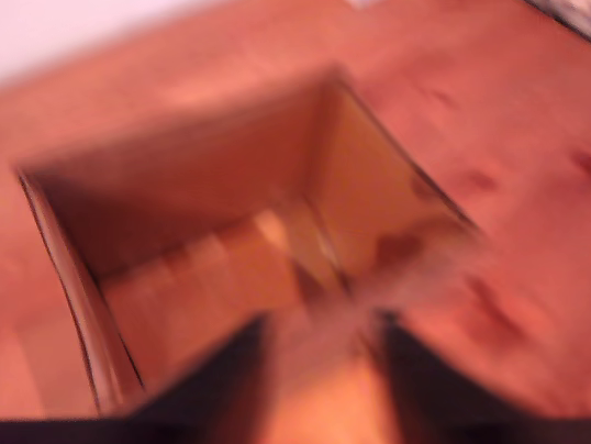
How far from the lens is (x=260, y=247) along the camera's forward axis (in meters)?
0.38

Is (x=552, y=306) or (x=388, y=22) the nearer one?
(x=552, y=306)

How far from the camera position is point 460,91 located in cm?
49.9

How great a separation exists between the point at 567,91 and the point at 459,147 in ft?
0.51

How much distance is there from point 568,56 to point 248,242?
1.395 ft

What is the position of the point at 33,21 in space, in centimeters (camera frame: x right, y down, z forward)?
(-24.1, -18.5, 46.0)

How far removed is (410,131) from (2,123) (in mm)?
360

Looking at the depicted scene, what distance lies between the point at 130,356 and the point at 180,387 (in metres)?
0.26

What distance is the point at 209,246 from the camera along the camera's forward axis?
374 mm

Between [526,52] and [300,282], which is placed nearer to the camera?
[300,282]

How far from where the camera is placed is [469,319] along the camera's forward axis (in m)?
0.37

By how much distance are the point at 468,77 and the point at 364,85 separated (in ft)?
0.37

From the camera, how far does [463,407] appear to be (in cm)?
8.0

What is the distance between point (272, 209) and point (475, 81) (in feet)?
0.89

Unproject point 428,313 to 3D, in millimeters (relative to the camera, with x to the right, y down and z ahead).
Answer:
(100, 68, 370)

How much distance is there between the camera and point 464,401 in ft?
0.27

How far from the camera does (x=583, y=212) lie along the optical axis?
0.43 metres

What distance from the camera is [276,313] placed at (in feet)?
1.12

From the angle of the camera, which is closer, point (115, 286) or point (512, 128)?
point (115, 286)

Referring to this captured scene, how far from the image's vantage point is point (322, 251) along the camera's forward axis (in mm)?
377

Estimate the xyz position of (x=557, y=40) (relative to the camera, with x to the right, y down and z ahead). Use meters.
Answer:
(0.297, -0.206, 0.557)
